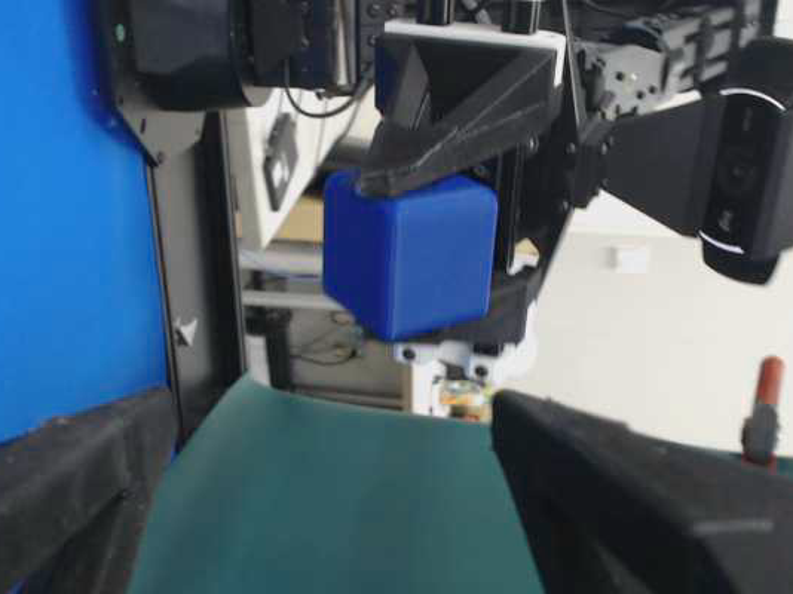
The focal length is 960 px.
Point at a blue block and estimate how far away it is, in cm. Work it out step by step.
Position in the image: (409, 259)
Endpoints: (324, 255), (491, 260)
Size in the image = sqrt((491 - 324)^2 + (260 - 255)^2) = 167 px
True size ≈ 5.1 cm
Depth = focal length * true size / size in the image = 960 * 5.1 / 167 = 29.3 cm
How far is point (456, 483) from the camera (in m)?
0.86
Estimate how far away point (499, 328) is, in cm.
35.0
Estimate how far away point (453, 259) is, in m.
0.28
